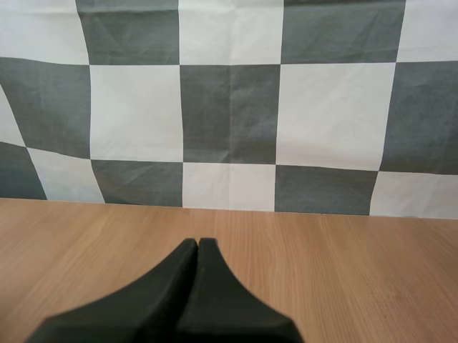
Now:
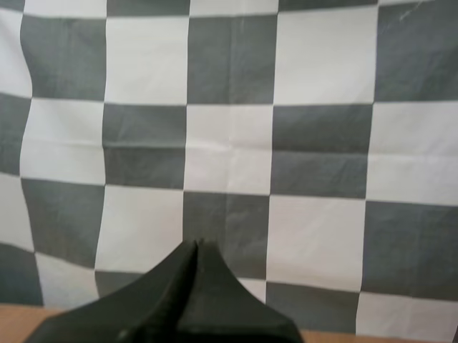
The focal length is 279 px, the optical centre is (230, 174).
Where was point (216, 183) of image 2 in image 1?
[217, 53]
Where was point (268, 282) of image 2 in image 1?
[277, 166]
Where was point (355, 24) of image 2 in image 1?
out of view
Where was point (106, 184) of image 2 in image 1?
[90, 63]
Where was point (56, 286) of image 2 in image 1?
[55, 182]
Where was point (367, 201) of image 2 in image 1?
[398, 64]
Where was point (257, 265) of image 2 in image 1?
[266, 148]
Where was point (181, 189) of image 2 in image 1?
[177, 64]
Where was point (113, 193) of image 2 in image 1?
[99, 73]
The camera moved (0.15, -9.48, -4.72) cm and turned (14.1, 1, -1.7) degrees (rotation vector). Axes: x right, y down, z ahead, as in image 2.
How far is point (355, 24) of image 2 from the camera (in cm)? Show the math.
Match in image 1: out of view, so can't triangulate
Depth by eye ≈ 45.3 cm
